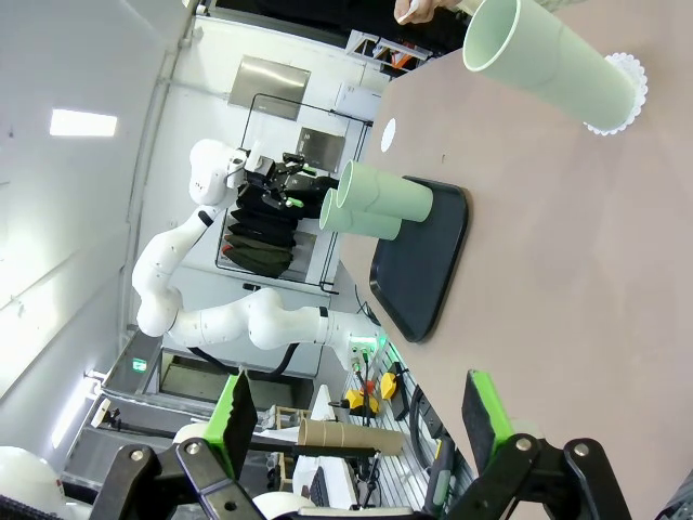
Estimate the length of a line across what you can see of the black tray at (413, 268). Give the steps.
Physical size ≈ 26.4 cm
Edges: (394, 322), (441, 183)
Apparent size = √((441 - 394)² + (322 - 183)²) = 147 px
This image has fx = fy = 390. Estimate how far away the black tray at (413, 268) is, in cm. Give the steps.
Distance from the camera = focal length × physical size / apparent size = 390 × 26.4 / 147 = 70.0 cm
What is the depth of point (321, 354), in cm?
504.3
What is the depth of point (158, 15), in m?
2.96
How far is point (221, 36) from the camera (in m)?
3.75
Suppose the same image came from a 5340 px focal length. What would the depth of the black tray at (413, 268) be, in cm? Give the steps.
Distance from the camera = focal length × physical size / apparent size = 5340 × 26.4 / 147 = 959.0 cm
